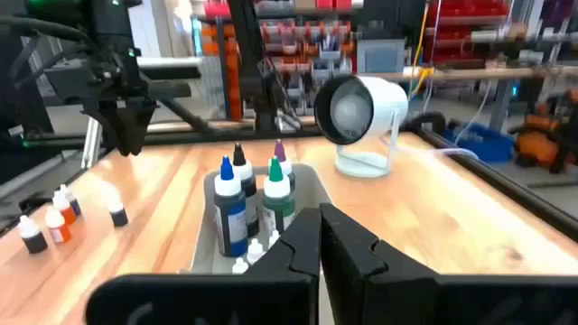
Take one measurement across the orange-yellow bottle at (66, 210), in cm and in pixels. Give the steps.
Actual size ≈ 4.7 cm
Opposite edges: (54, 193), (74, 221)
Size in the image = sqrt((74 - 54)^2 + (221 - 193)^2) = 34 px
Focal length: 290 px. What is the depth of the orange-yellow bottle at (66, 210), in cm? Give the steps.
Depth = focal length * actual size / size in the image = 290 * 4.7 / 34 = 40.1 cm
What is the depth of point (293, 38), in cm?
208.8
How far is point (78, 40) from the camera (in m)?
0.330
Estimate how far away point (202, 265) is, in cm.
28.8
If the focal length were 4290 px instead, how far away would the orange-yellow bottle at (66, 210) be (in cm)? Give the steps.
Depth = focal length * actual size / size in the image = 4290 * 4.7 / 34 = 593.0 cm
